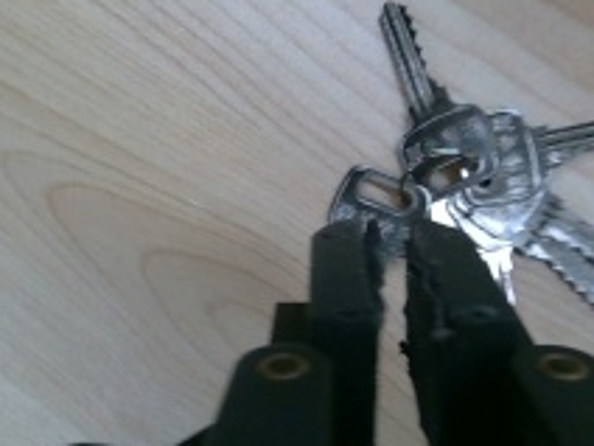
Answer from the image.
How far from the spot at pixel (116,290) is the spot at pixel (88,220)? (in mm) 19 mm.
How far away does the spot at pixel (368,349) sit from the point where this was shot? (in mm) 77 mm.
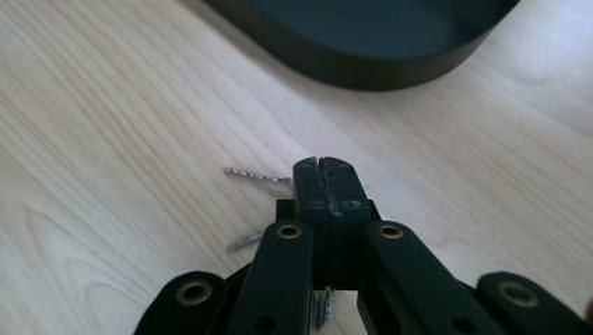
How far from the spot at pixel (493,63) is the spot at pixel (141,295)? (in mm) 204 mm.
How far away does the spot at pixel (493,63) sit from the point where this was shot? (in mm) 157 mm.
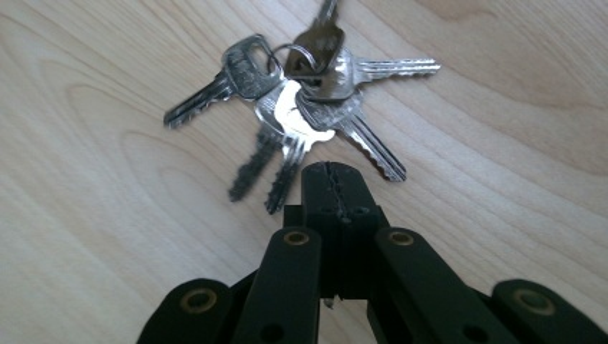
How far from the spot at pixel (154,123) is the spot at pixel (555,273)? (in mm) 168 mm.
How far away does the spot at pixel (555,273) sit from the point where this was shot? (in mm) 119 mm.
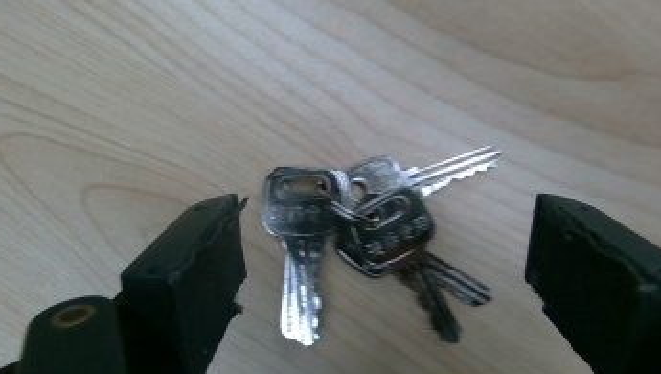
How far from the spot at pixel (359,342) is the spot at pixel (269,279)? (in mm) 34 mm.
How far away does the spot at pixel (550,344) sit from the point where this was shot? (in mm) 129 mm.
